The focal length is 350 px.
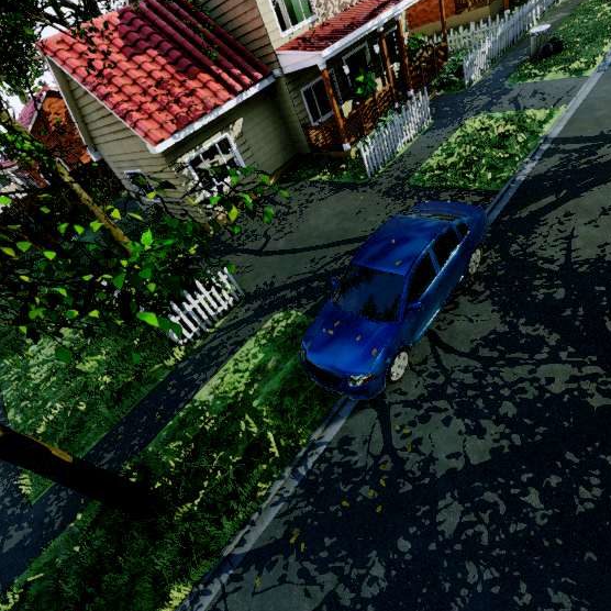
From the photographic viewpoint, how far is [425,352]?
6.03 m

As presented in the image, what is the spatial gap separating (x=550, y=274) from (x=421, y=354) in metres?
2.77

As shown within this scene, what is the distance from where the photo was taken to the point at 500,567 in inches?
145

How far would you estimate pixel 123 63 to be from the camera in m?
11.3

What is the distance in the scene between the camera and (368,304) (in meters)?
5.96

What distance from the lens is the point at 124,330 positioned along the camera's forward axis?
10.2 metres

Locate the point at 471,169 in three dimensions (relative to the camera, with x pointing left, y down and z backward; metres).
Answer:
(-4.59, -3.72, -9.60)

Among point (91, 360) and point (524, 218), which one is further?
point (91, 360)

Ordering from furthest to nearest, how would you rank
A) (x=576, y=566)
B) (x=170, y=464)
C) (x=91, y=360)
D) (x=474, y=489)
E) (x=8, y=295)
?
(x=91, y=360) → (x=170, y=464) → (x=474, y=489) → (x=576, y=566) → (x=8, y=295)

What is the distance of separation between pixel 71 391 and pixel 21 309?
8.08 metres

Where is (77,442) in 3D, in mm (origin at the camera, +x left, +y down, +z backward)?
(4846, 2928, -7595)

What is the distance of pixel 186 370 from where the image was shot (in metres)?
7.98

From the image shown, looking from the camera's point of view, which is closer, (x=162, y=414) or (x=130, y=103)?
(x=162, y=414)

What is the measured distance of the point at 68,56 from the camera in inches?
432

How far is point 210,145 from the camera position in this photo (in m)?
12.2

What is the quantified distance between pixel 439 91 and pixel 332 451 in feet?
51.8

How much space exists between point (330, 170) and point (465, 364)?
9558mm

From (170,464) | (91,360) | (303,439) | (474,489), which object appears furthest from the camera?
(91,360)

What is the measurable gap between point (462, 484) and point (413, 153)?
34.3 ft

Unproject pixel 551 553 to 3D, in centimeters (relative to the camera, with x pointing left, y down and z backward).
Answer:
(-260, 262, -360)

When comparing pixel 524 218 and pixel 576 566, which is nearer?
pixel 576 566

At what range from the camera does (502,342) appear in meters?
5.59

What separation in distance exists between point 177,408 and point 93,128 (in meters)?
12.1
